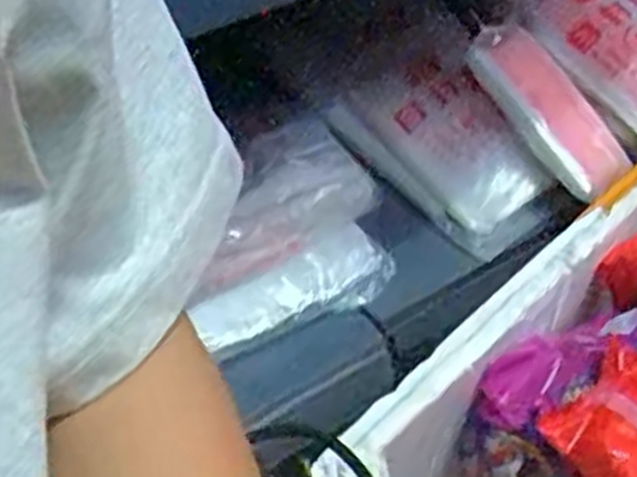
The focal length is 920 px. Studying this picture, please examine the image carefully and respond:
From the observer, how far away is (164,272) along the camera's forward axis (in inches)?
12.43

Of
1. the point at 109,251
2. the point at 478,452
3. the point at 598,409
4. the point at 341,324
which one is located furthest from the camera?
the point at 341,324

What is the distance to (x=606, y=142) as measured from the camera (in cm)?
87.5

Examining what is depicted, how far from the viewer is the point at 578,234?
29.42 inches

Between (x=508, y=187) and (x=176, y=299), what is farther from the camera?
(x=508, y=187)

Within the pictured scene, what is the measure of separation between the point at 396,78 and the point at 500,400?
1.136 feet

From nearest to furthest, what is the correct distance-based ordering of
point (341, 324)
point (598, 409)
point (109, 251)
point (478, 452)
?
point (109, 251)
point (598, 409)
point (478, 452)
point (341, 324)

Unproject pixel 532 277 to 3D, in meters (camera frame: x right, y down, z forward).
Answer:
(0.165, 0.030, 0.700)

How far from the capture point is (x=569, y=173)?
0.83 meters

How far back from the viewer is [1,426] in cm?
25.1

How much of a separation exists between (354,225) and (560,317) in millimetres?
198

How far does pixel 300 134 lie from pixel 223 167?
1.577 ft

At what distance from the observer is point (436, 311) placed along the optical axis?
80.4cm

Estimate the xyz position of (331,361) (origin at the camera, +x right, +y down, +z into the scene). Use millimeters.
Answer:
(11, 102, 760)

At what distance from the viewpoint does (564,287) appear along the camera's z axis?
28.24 inches

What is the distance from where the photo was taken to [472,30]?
0.84 metres

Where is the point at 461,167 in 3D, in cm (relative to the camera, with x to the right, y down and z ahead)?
(13.7, -6.9, 87.7)

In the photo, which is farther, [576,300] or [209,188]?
[576,300]

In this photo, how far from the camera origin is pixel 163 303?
1.026ft

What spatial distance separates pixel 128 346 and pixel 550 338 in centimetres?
47.3

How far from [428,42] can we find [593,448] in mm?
426

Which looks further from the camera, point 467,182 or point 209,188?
point 467,182

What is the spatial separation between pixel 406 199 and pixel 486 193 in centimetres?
7.8
